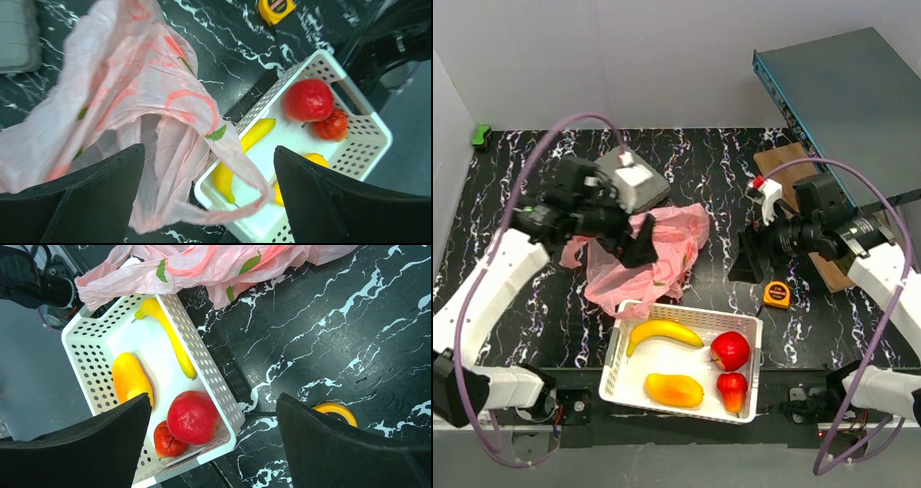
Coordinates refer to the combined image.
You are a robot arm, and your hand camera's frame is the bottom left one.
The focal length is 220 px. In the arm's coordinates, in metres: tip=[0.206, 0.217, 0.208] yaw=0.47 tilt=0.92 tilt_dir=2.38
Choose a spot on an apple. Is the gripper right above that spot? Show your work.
Apple: at (192, 417)
Where the gripper would land: (262, 377)
Error right in the picture ≈ -0.079 m
Error up in the picture ≈ -0.050 m
Picture right, in the arm's axes = (cos(yaw), sin(yaw)) = (cos(0.47), sin(0.47)) = (0.892, 0.453)
Picture up, in the arm's axes = (-sin(yaw), cos(yaw)) = (-0.453, 0.892)
Move = error right · picture right + error up · picture up = -0.079 · (0.892, 0.453) + (-0.050) · (-0.453, 0.892) = (-0.048, -0.080) m
Goal = tip + move = (0.206, 0.217) + (-0.048, -0.080) = (0.158, 0.137) m
Length of the move = √((-0.048)² + (-0.080)²) = 0.093 m
Lined up (within 0.02 m)? 0.093 ≥ 0.02, so no
